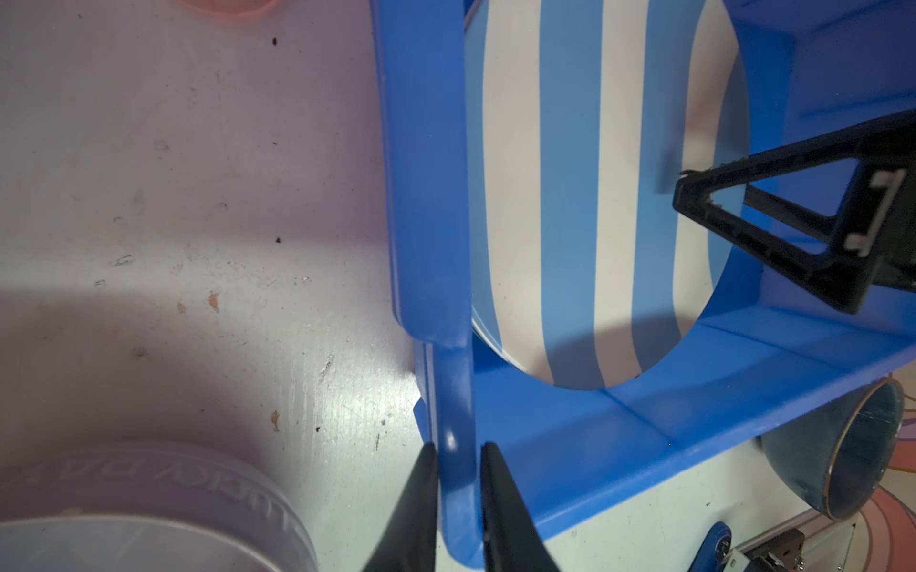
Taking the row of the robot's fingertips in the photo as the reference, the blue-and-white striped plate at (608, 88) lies above it.
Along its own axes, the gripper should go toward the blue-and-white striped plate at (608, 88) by 0.07 meters to the right and 0.10 meters up.
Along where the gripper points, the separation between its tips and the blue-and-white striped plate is 0.11 meters.
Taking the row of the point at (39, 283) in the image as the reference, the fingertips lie below it.
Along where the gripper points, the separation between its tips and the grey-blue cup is 0.12 meters.
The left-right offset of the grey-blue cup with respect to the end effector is 0.33 meters to the right.
